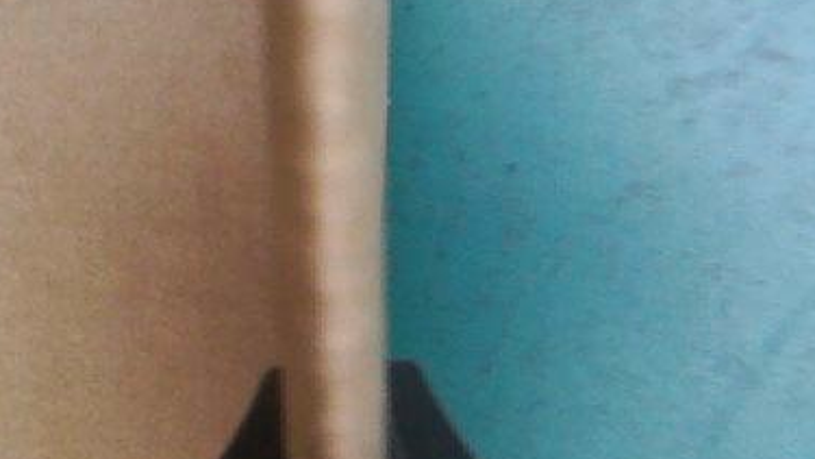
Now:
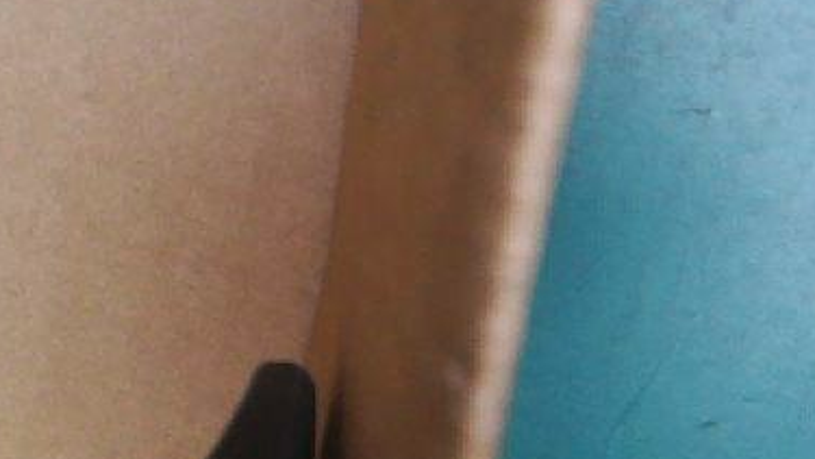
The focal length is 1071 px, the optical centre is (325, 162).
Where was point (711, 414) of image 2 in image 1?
out of view
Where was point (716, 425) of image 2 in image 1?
out of view
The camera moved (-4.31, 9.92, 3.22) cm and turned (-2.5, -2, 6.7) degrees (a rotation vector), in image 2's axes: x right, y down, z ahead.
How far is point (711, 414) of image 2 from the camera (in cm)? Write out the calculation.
Match in image 1: out of view, so can't triangulate
Depth by eye: about 19.3 cm
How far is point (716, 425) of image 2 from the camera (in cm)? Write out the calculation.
Match in image 1: out of view, so can't triangulate
Depth by eye: about 19.3 cm
